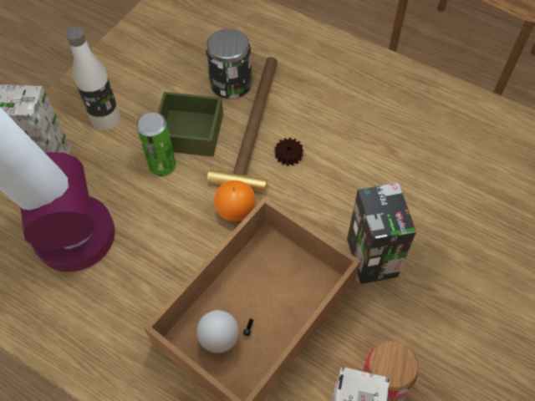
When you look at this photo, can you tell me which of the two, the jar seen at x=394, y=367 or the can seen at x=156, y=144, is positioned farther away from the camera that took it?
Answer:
the can
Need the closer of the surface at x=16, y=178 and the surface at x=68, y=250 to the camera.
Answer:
the surface at x=16, y=178
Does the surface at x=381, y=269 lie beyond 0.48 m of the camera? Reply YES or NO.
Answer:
YES
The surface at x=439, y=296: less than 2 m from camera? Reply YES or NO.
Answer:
YES
